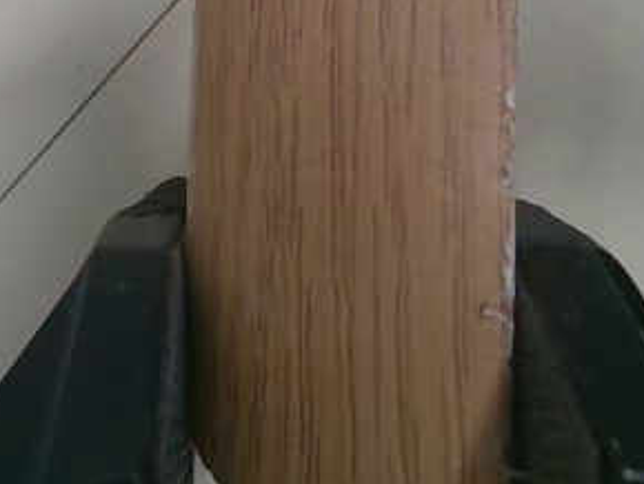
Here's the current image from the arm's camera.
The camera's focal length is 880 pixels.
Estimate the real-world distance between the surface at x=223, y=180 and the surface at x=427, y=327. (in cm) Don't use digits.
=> two centimetres
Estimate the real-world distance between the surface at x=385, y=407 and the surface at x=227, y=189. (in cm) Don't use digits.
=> two centimetres
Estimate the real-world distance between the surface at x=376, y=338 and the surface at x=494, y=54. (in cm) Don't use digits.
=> three centimetres
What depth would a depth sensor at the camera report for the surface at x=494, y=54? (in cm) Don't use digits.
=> eight centimetres
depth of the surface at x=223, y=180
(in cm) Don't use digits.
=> eight centimetres
